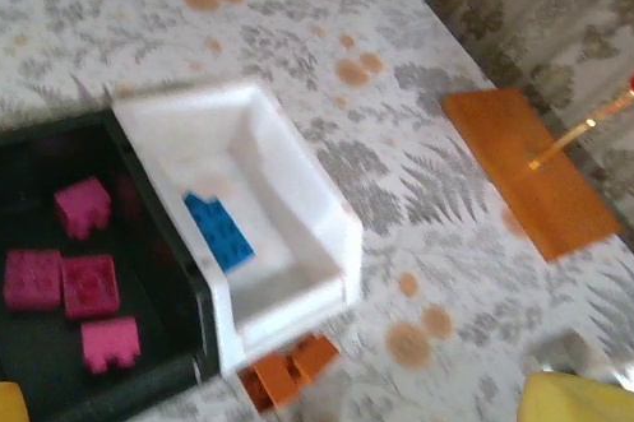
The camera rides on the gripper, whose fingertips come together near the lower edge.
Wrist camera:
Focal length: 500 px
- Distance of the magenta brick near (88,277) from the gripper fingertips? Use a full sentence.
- The distance from the fingertips to the magenta brick near (88,277) is 249 mm.
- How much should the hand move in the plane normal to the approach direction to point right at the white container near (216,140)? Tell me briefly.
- Move 40 mm left and 46 mm down.
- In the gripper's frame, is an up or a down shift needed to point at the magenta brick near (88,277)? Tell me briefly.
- The gripper should go down.
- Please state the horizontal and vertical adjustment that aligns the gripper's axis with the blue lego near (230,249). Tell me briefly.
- It's 24 mm left and 88 mm down.
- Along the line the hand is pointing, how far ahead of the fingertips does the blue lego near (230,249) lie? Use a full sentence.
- Moving straight along its axis, the tool tip reaches the level of the blue lego near (230,249) after 218 mm.
